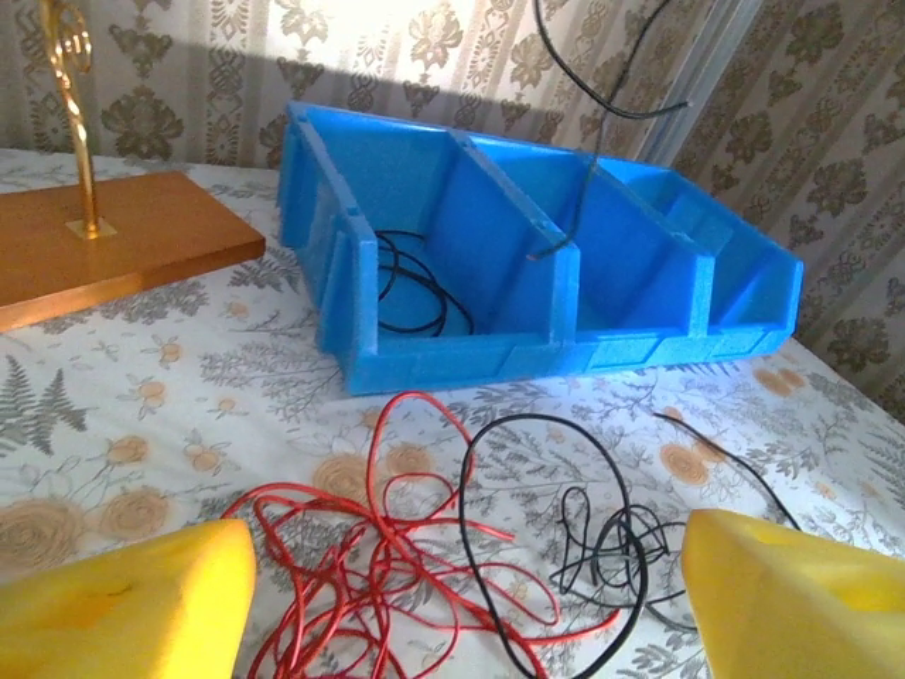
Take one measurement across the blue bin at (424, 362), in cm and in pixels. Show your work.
Physical size ≈ 49.3 cm
Edge pixels: (281, 241), (794, 330)
Size in pixels = sqrt((794 - 281)^2 + (330 - 241)^2) = 521 px
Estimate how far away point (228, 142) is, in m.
0.568
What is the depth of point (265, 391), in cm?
34.7
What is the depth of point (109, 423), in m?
0.296
